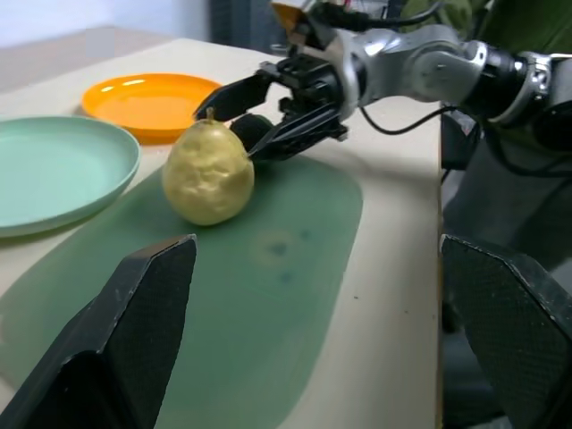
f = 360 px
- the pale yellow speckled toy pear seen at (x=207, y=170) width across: 7cm.
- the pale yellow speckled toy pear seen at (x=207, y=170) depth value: 26cm.
